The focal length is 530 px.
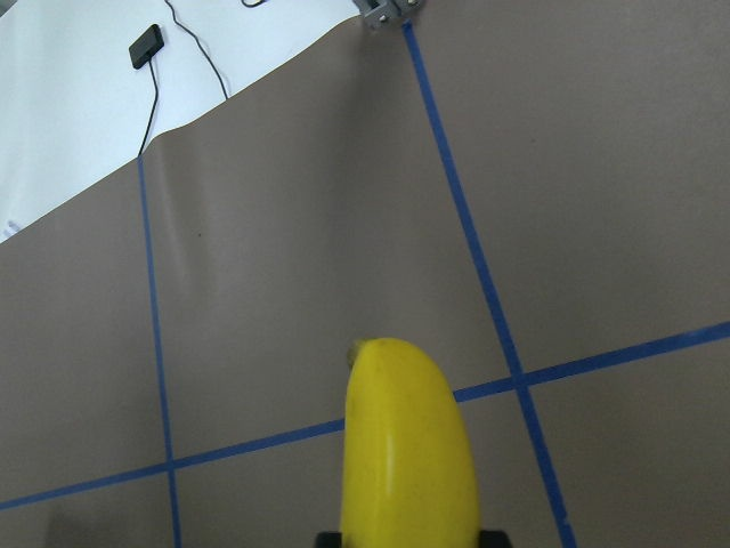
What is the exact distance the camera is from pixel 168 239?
0.65 metres

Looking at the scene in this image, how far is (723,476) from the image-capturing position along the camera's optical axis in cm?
33.9

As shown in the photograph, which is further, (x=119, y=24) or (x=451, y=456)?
(x=119, y=24)

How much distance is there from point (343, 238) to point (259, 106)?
0.675 feet

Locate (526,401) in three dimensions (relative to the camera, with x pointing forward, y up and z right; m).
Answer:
(0.408, -0.100, 0.125)

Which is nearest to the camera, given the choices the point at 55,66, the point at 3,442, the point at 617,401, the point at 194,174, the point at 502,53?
the point at 617,401

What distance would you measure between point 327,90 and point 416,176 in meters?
0.15

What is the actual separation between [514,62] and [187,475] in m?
0.53

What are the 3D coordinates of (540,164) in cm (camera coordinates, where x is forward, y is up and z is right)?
(43.3, 8.8, 14.4)

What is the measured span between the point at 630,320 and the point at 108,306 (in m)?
0.61

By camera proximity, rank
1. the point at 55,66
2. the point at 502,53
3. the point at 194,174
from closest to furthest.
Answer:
the point at 502,53 → the point at 194,174 → the point at 55,66

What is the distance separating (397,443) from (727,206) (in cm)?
33.4

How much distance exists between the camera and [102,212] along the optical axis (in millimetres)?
725

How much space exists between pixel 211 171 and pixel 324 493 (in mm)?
383

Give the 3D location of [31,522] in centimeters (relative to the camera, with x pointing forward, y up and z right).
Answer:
(69.4, -33.2, -44.3)

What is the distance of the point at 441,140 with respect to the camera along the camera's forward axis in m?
0.48

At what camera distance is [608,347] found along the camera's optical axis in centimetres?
38.5

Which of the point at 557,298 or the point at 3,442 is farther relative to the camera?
the point at 3,442

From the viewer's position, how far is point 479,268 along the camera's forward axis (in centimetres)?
44.4

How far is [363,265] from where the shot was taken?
1.646 feet

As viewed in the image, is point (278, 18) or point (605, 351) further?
point (278, 18)

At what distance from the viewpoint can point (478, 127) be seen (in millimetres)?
465

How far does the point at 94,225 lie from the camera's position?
0.73 metres
